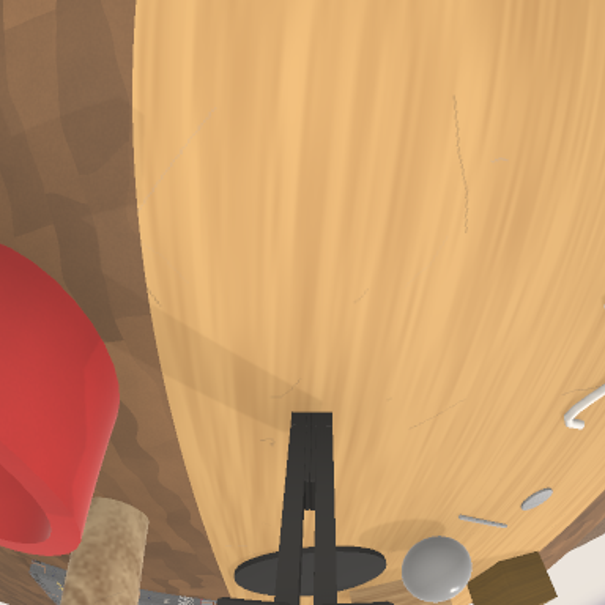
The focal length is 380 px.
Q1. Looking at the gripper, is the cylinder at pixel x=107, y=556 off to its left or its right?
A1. left

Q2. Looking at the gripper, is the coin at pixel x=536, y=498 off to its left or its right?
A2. right

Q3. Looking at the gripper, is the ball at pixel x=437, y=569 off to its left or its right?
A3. right

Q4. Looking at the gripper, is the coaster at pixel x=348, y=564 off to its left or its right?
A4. right

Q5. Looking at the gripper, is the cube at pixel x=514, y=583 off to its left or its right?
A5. right

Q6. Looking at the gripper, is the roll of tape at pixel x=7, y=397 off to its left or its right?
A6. left

